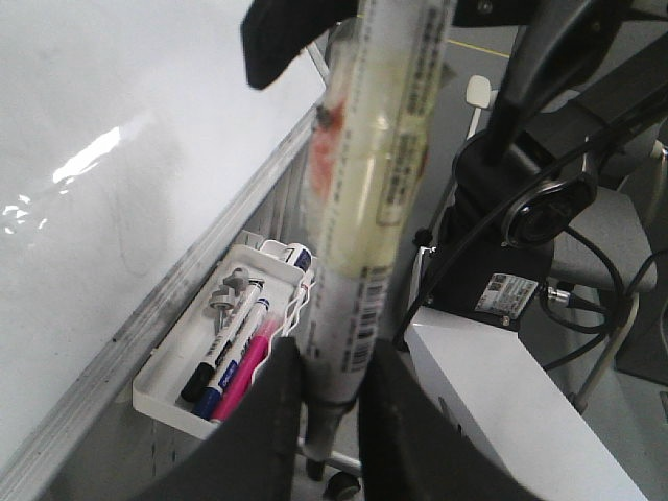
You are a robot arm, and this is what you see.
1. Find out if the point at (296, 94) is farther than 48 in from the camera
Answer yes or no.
no
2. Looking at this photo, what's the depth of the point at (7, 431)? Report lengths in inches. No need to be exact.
Seen from the camera, the point at (7, 431) lies at a depth of 8 in.
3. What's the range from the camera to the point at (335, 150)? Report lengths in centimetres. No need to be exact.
Seen from the camera, the point at (335, 150) lies at a depth of 8 cm.
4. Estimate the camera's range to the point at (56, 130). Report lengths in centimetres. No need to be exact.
The z-distance from the camera to the point at (56, 130) is 27 cm.
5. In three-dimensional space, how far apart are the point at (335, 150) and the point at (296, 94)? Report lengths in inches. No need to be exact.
The segment joining the point at (335, 150) and the point at (296, 94) has a length of 18 in.
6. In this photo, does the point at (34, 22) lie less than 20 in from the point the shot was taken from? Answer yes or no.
yes
